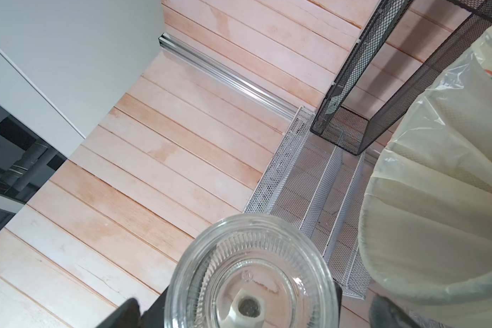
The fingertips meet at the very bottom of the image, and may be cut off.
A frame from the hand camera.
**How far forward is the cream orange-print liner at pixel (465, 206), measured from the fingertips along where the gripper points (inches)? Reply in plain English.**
7.2 in.

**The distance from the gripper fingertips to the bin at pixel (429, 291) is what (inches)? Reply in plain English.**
Close to 4.9 in.

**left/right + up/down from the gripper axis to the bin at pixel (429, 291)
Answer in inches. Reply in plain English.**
The alignment correction needed for the bin at pixel (429, 291) in the gripper's own frame is 4.3 in to the right and 1.6 in down.

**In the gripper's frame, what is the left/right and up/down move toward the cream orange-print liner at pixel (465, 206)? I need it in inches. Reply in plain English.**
Move 9.9 in to the right and 2.8 in down.

